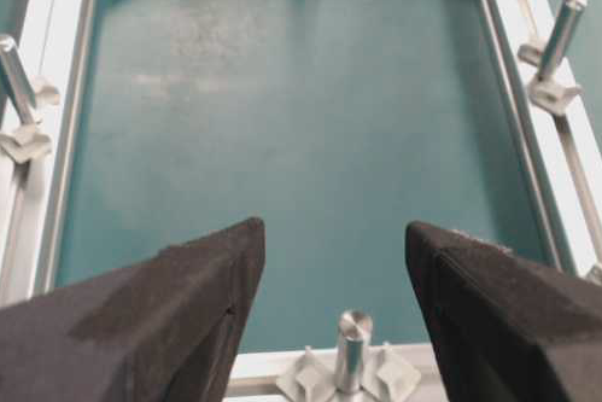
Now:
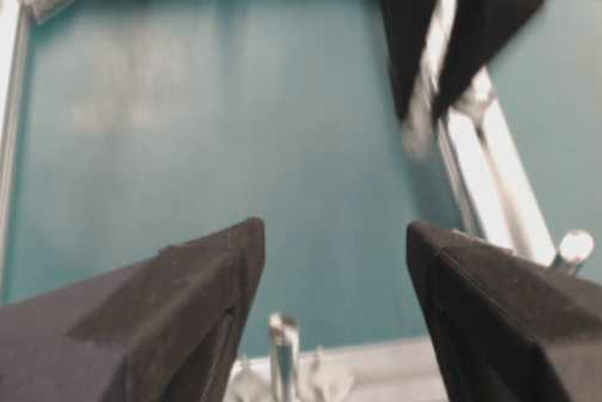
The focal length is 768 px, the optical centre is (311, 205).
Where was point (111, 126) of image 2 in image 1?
[177, 96]
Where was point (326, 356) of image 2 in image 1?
[394, 352]
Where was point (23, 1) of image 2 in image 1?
out of view
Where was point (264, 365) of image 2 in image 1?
[331, 356]
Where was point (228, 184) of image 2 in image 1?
[295, 162]
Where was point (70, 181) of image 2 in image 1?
[134, 151]
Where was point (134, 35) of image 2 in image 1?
[204, 3]
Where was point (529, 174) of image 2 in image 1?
out of view
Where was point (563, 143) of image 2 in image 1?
out of view
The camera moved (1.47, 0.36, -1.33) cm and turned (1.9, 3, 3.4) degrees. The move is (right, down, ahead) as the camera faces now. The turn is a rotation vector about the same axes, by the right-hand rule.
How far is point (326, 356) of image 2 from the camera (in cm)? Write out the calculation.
Match in image 1: (394, 352)
Lens distortion: small
Corrected for the turn = (394, 352) rotated by (-1.9, -3, -3.4) degrees = (363, 374)
Disparity in x = 363 - 326 = 37 px
Pixels from centre = 363 - 311 = 52 px
Depth = (focal length * move right - pixels from centre * move ahead) / disparity = (768 * 1.47 - 52 * (-1.33)) / 37 = (1128.96 - (-69.16)) / 37 = 1198.12 / 37 = 32.4 cm
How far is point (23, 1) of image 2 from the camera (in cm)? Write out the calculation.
Match in image 1: out of view, so can't triangulate
Estimated depth ≈ 49.5 cm
